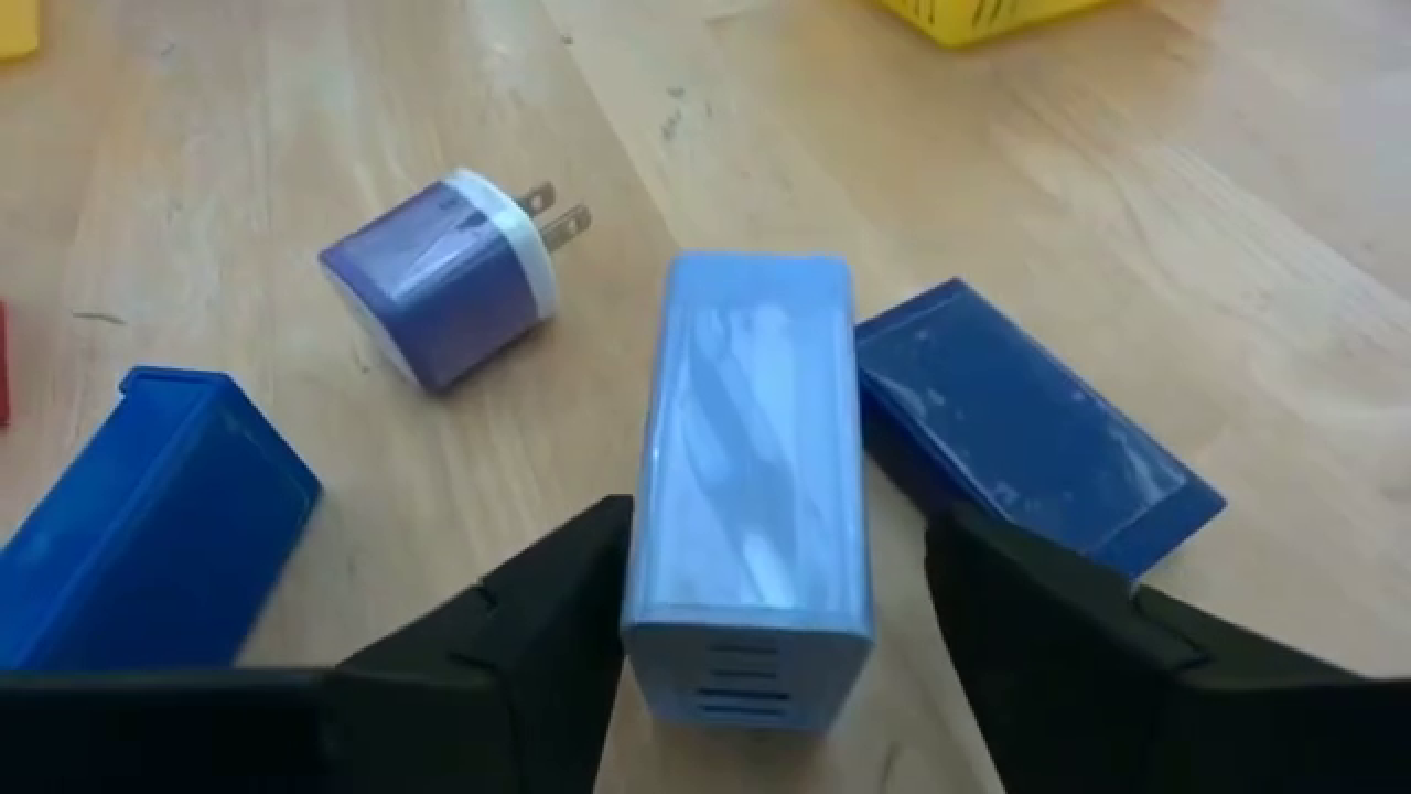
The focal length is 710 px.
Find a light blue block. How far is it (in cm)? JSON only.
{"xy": [744, 486], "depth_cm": 8.0}
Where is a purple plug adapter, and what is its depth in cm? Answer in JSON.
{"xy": [444, 274], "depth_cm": 12.9}
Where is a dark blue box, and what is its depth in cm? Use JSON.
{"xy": [144, 519], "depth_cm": 9.4}
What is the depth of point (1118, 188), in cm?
18.2
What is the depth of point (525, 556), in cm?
8.2
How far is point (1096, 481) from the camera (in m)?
0.112
